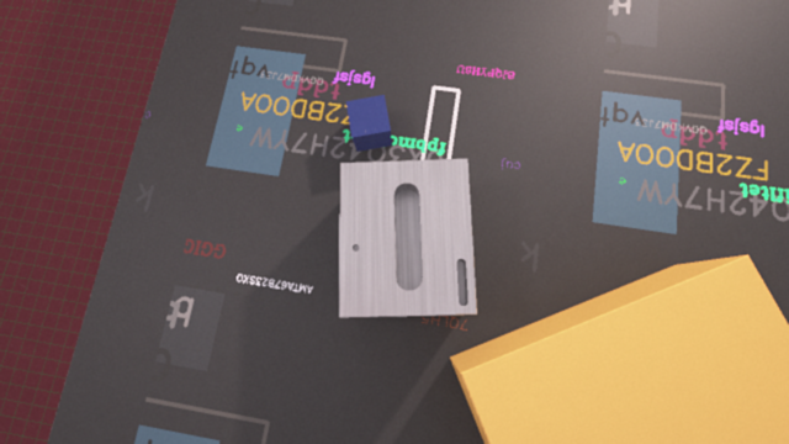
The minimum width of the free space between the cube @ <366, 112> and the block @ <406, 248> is 3.2 cm.
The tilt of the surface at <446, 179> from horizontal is 0 degrees.
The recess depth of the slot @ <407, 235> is 1.6 cm.
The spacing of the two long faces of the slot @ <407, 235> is 1.7 cm.
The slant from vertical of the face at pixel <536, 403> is 90 degrees.
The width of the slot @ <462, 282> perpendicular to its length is 0.6 cm.
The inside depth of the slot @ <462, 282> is 1.2 cm.
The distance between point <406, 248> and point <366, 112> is 11.4 cm.
